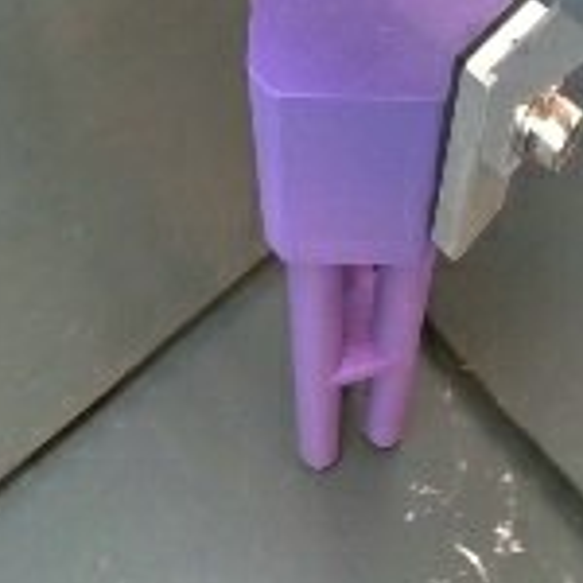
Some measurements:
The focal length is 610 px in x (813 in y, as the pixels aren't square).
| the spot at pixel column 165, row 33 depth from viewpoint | 0.255 m |
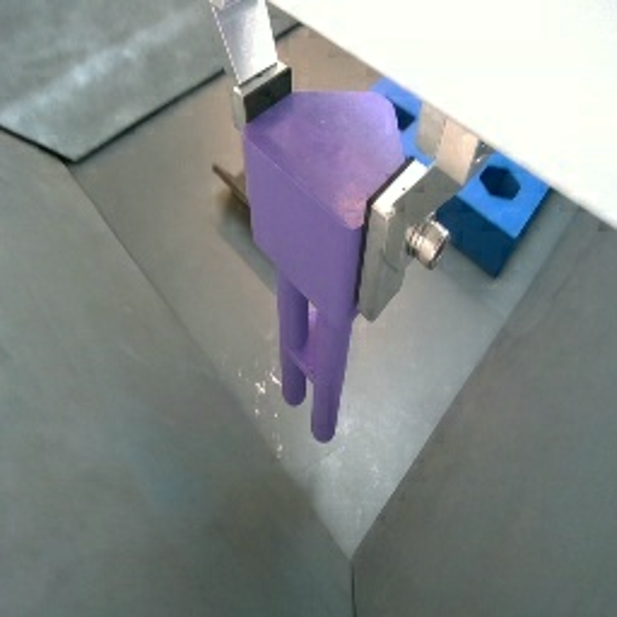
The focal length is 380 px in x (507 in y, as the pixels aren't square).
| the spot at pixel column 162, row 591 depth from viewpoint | 0.195 m |
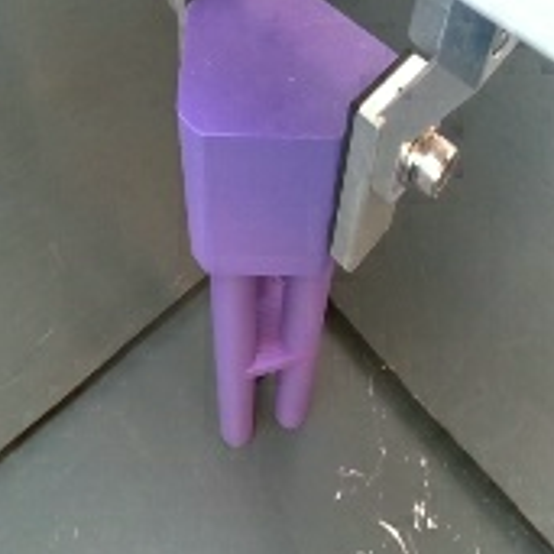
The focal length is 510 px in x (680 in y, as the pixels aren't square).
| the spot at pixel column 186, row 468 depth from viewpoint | 0.229 m |
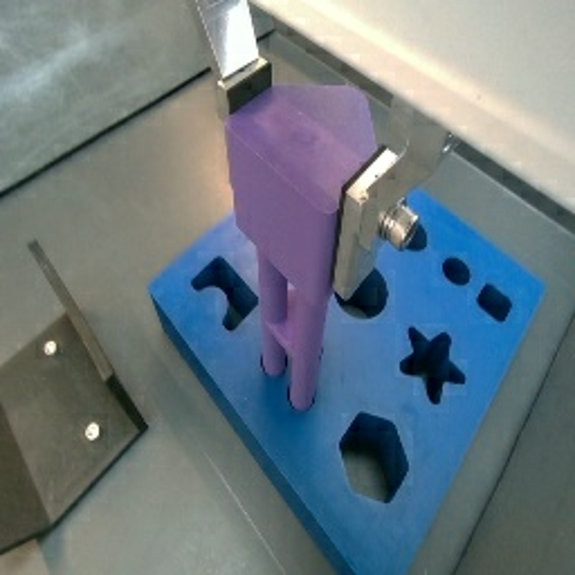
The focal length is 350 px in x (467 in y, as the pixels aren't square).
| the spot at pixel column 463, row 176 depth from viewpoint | 0.409 m |
